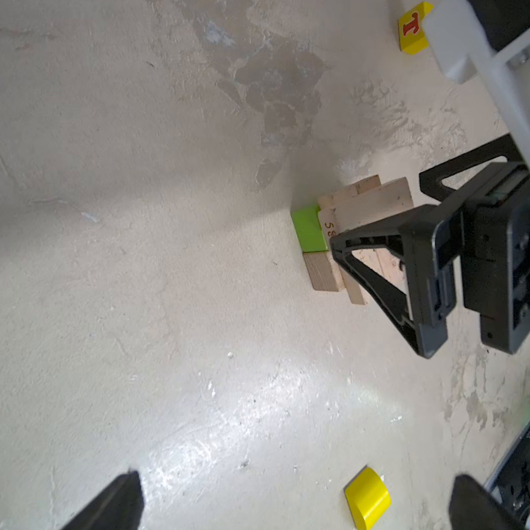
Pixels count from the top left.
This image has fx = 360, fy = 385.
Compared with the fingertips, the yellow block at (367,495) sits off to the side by 5.9 centimeters right.
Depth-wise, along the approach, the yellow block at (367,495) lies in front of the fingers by 11.0 centimeters.
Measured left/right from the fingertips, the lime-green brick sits 0.8 centimeters right.
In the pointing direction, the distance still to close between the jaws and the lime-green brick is 17.9 centimeters.
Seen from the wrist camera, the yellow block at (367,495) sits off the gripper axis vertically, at 19.7 centimeters down.
